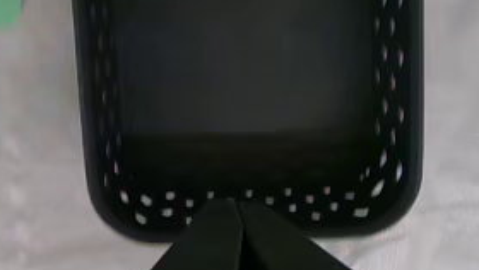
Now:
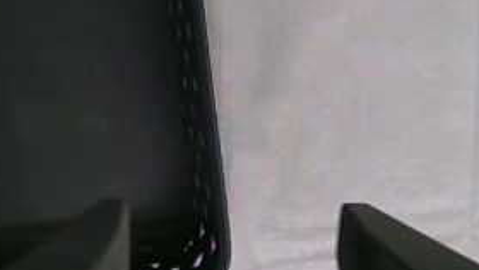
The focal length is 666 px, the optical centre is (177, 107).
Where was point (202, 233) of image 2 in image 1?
[384, 160]
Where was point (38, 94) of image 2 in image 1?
[222, 0]
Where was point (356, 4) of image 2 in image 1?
out of view
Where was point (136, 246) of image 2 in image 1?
[306, 170]
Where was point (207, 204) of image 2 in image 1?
[397, 128]
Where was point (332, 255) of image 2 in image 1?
out of view
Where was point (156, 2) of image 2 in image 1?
out of view
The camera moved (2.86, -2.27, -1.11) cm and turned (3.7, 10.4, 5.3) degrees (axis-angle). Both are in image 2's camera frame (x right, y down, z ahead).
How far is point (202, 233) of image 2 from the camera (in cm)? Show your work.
Same point in image 1: (384, 160)
Lens distortion: small
Without the rotation = (384, 160) rotated by (-3.7, -10.4, -5.3) degrees = (264, 187)
Parallax in x = 264 - 202 = 62 px
Pixels from centre = 264 - 177 = 87 px
Depth = (focal length * move right - pixels from centre * move ahead) / parallax = (666 * 2.86 - 87 * (-1.11)) / 62 = (1904.76 - (-96.57)) / 62 = 2001.33 / 62 = 32.3 cm
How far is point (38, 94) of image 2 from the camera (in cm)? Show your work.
Same point in image 1: (222, 0)
Lens distortion: small
Without the rotation = (222, 0) rotated by (-3.7, -10.4, -5.3) degrees = (93, 45)
Parallax in x = 93 - 38 = 55 px
Pixels from centre = 93 - 177 = -84 px
Depth = (focal length * move right - pixels from centre * move ahead) / parallax = (666 * 2.86 - (-84) * (-1.11)) / 55 = (1904.76 - 93.24) / 55 = 1811.52 / 55 = 32.9 cm
